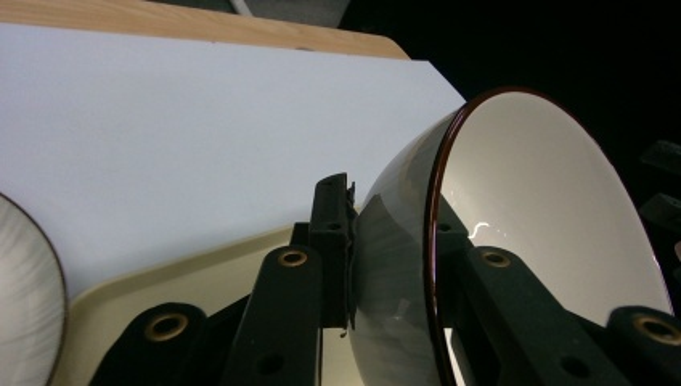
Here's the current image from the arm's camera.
which one is more distant pixel (159, 235) or pixel (638, 319) pixel (159, 235)
which one is more distant pixel (289, 180) or pixel (485, 301) pixel (289, 180)
which one is more distant pixel (458, 269) or pixel (137, 28) pixel (137, 28)
Depth estimate for pixel (371, 129), please. [m] about 0.410 metres
